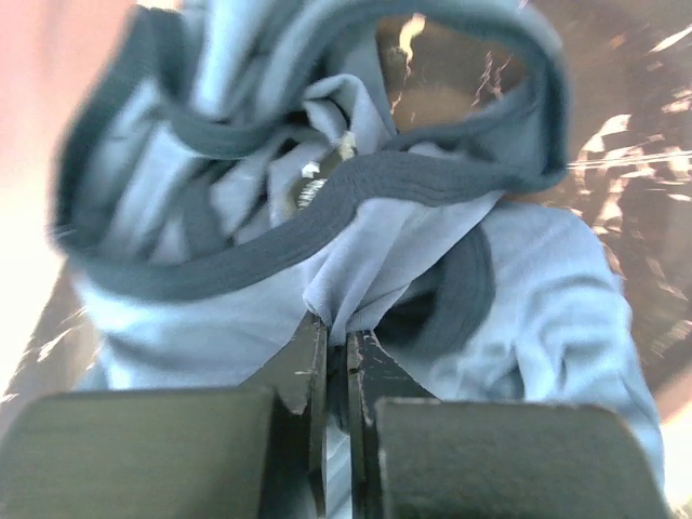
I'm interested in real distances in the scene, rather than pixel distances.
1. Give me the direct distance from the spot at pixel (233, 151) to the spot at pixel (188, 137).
1.9 cm
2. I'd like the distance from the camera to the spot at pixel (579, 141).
18.9 cm
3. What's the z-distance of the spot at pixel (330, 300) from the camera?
13.8 cm
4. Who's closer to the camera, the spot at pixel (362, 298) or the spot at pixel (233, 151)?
the spot at pixel (362, 298)
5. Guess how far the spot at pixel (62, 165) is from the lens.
19.1 cm
